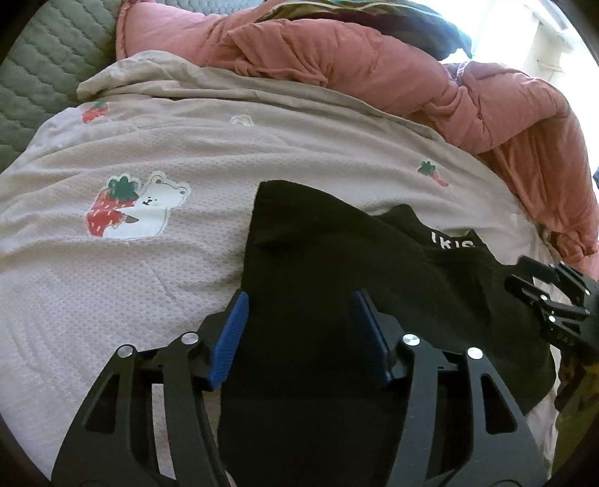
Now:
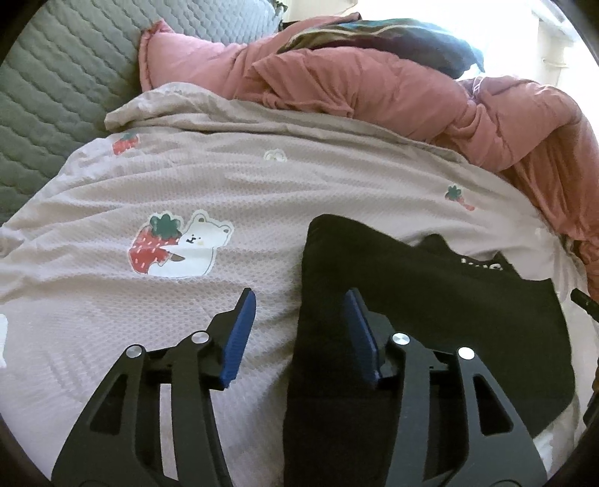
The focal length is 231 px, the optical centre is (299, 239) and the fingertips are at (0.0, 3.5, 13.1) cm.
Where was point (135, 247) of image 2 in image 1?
[93, 211]
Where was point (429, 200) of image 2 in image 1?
[399, 171]
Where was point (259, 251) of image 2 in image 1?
[212, 211]
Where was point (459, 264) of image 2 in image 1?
[429, 240]
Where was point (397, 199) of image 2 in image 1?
[364, 167]
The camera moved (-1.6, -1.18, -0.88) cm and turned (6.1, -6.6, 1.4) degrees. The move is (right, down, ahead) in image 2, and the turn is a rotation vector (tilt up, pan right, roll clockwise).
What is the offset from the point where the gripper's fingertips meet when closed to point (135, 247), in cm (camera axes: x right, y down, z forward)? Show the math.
Same point in image 1: (93, 211)
Lens distortion: too large to triangulate
Estimated depth: about 17.3 cm
Right of the camera: about -15.0 cm
Down from the camera: about 0.7 cm
Offset = (right, down, depth) - fingertips = (-15.0, 0.7, 17.3) - (0.0, 3.5, 13.1) = (-15.0, -2.8, 4.2) cm
Between the fingers? no
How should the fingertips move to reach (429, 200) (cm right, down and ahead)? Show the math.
Same point in image 1: (399, 171)
Lens distortion: too large to triangulate
Estimated depth: about 28.6 cm
Right of the camera: about 18.4 cm
Down from the camera: about -5.5 cm
Offset = (right, down, depth) - fingertips = (18.4, -5.5, 28.6) - (0.0, 3.5, 13.1) = (18.4, -9.0, 15.5) cm
Between the fingers? no
